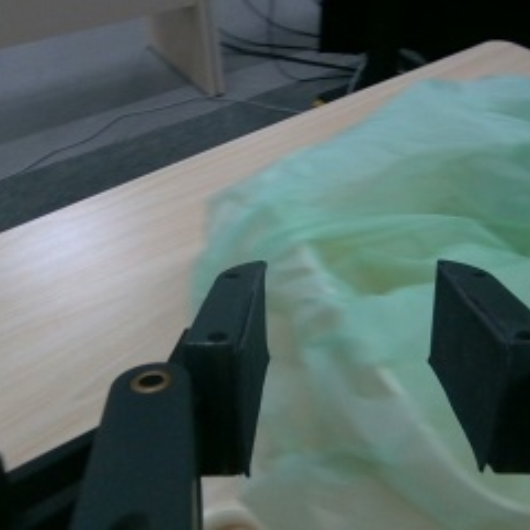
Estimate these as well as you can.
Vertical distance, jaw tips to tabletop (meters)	0.174
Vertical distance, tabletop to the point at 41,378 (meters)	0.000
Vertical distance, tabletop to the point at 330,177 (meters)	0.150
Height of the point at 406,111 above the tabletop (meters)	0.160
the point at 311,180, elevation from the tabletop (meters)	0.149
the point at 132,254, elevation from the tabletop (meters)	0.000
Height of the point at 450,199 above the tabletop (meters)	0.138
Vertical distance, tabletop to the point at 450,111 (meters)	0.160
